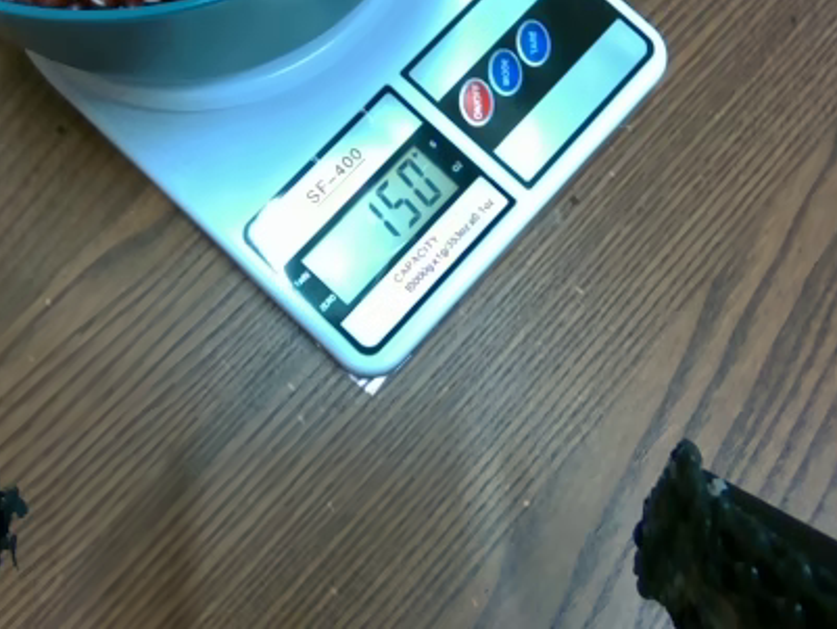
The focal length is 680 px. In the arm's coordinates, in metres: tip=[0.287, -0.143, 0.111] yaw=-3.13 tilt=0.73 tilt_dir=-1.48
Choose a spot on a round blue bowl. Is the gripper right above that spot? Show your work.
Round blue bowl: pixel (201, 36)
Going straight down, the gripper lands at: (357, 466)
Offset right in the image ≈ -0.034 m
Offset up in the image ≈ 0.095 m
Image right, in the arm's axes = (cos(yaw), sin(yaw)) = (cos(-3.13), sin(-3.13)) = (-1.000, -0.012)
Image up, in the arm's axes = (-sin(yaw), cos(yaw)) = (0.012, -1.000)
Move = offset right * image right + offset up * image up = -0.034 * (-1.000, -0.012) + 0.095 * (0.012, -1.000) = (0.035, -0.095) m
Target = tip + move = (0.287, -0.143) + (0.035, -0.095) = (0.322, -0.238) m
Distance to move = sqrt(0.035^2 + (-0.095)^2) = 0.101 m
Lined up (within 0.02 m)? 0.101 >= 0.02, so no
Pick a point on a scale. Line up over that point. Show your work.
Scale: pixel (364, 161)
Going straight down, the gripper lands at: (357, 466)
Offset right in the image ≈ 0.002 m
Offset up in the image ≈ 0.092 m
Image right, in the arm's axes = (cos(yaw), sin(yaw)) = (cos(-3.13), sin(-3.13)) = (-1.000, -0.012)
Image up, in the arm's axes = (-sin(yaw), cos(yaw)) = (0.012, -1.000)
Move = offset right * image right + offset up * image up = 0.002 * (-1.000, -0.012) + 0.092 * (0.012, -1.000) = (-0.001, -0.092) m
Target = tip + move = (0.287, -0.143) + (-0.001, -0.092) = (0.286, -0.235) m
Distance to move = sqrt((-0.001)^2 + (-0.092)^2) = 0.092 m
Already lined up (within 0.02 m)? 0.092 >= 0.02, so no
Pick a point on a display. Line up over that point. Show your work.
Display: pixel (387, 214)
Going straight down, the gripper lands at: (357, 466)
Offset right in the image ≈ 0.009 m
Offset up in the image ≈ 0.076 m
Image right, in the arm's axes = (cos(yaw), sin(yaw)) = (cos(-3.13), sin(-3.13)) = (-1.000, -0.012)
Image up, in the arm's axes = (-sin(yaw), cos(yaw)) = (0.012, -1.000)
Move = offset right * image right + offset up * image up = 0.009 * (-1.000, -0.012) + 0.076 * (0.012, -1.000) = (-0.008, -0.076) m
Target = tip + move = (0.287, -0.143) + (-0.008, -0.076) = (0.279, -0.219) m
Distance to move = sqrt((-0.008)^2 + (-0.076)^2) = 0.076 m
Already lined up (within 0.02 m)? 0.076 >= 0.02, so no
